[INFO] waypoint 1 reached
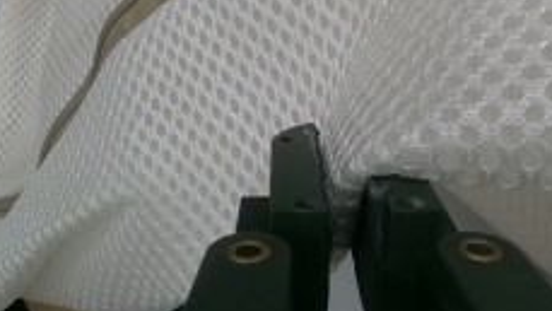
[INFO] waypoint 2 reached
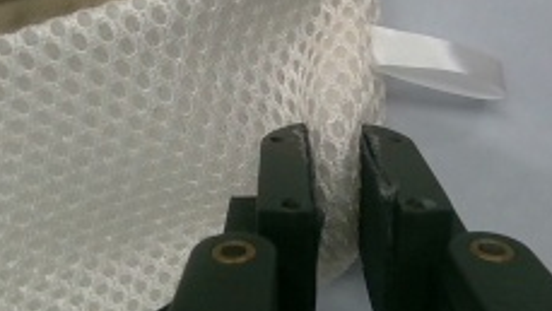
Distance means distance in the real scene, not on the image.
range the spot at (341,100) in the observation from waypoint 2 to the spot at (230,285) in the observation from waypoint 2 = 5.8 cm
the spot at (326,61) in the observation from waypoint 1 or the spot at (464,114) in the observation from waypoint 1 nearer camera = the spot at (464,114) in the observation from waypoint 1
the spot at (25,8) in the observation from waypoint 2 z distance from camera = 11.5 cm
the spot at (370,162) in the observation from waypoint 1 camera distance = 9.4 cm
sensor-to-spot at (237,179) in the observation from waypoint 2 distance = 12.7 cm
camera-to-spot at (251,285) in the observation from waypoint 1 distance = 6.6 cm
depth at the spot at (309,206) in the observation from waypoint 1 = 8.2 cm
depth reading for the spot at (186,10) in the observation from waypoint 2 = 11.9 cm
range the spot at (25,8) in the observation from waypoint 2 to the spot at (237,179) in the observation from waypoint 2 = 6.0 cm
